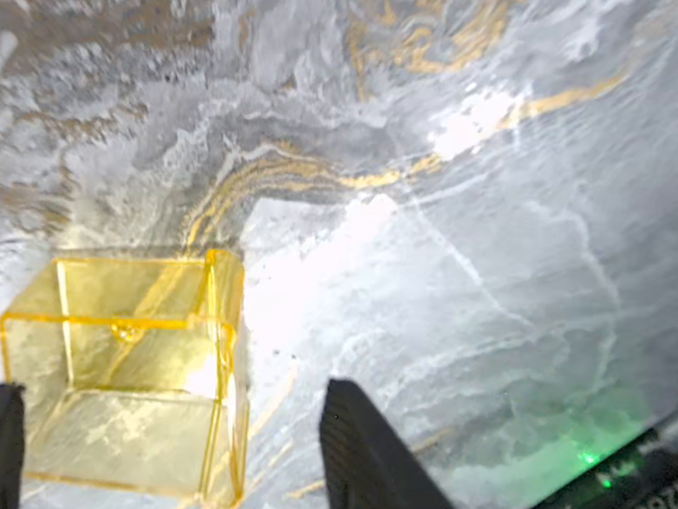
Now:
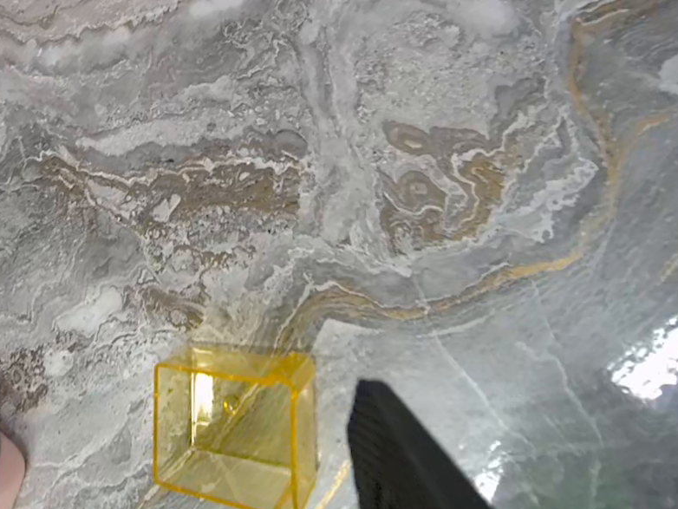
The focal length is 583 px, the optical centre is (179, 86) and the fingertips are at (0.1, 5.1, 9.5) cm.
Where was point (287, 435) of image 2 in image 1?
[206, 355]
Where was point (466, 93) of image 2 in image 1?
out of view
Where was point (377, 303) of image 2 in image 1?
[335, 169]
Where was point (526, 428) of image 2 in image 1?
[528, 307]
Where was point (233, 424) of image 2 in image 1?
[128, 350]
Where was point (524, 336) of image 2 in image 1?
[539, 193]
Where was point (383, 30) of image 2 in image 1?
out of view
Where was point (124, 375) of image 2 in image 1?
out of view
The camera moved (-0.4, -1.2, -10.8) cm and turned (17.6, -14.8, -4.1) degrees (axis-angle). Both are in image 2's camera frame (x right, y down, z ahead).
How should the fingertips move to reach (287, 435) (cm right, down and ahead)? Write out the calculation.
Match in image 1: (206, 355)
Lens distortion: small
With the camera's turn undone = (206, 355) rotated by (-17.6, 14.8, 4.1) degrees = (356, 649)
Shift in y = 649 - 435 = 214 px
Pixels from centre = 649 - 86 = 563 px
Depth = (focal length · move down - pixels from centre · move ahead) / shift = (583 · (-1.2) - 563 · (-10.8)) / 214 = (-699.6 - (-6080.4)) / 214 = 5380.8 / 214 = 25.1 cm
Right of the camera ≈ 4.7 cm
Down from the camera ≈ 14.0 cm
Offset = (right, down, depth) - fingertips = (4.7, 14.0, 25.1) - (0.1, 5.1, 9.5) = (4.6, 8.9, 15.6) cm
Between the fingers? no
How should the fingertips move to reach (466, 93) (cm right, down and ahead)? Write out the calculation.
Match in image 1: out of view, so can't triangulate
Depth by eye ≈ 23.5 cm
Right of the camera = (x - centre x) · depth / focal length = (466 - 179) · 23.5 / 583 = 11.6 cm
Down from the camera = (y - centre y) · depth / focal length = (93 - 86) · 23.5 / 583 = 0.3 cm
Offset = (right, down, depth) - fingertips = (11.6, 0.3, 23.5) - (0.1, 5.1, 9.5) = (11.5, -4.8, 14.0) cm
Between the fingers? no
